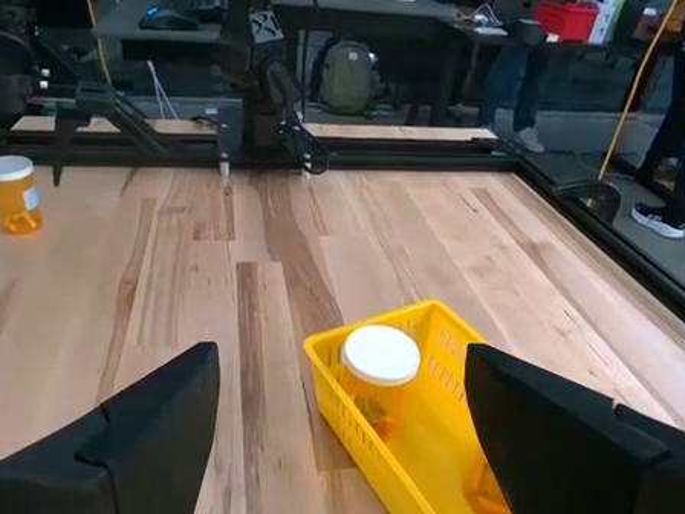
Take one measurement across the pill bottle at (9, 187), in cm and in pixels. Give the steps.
Actual size ~ 7.5 cm
Endpoints: (4, 157), (17, 234)
Size in the image = sqrt((17 - 4)**2 + (234 - 157)**2) = 78 px
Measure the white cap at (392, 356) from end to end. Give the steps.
Actual size ~ 4.5 cm
Endpoints: (343, 356), (419, 356)
Size in the image = 419 - 343 = 76 px
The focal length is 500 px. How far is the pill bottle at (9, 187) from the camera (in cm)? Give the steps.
Depth = focal length * actual size / size in the image = 500 * 7.5 / 78 = 48.1 cm
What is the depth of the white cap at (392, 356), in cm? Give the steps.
Depth = focal length * actual size / size in the image = 500 * 4.5 / 76 = 29.6 cm
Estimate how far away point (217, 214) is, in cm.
55.6
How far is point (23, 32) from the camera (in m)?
0.402
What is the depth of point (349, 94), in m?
3.197
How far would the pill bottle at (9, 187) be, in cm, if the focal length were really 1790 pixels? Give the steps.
Depth = focal length * actual size / size in the image = 1790 * 7.5 / 78 = 172.1 cm
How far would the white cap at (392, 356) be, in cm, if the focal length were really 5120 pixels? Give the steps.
Depth = focal length * actual size / size in the image = 5120 * 4.5 / 76 = 303.2 cm
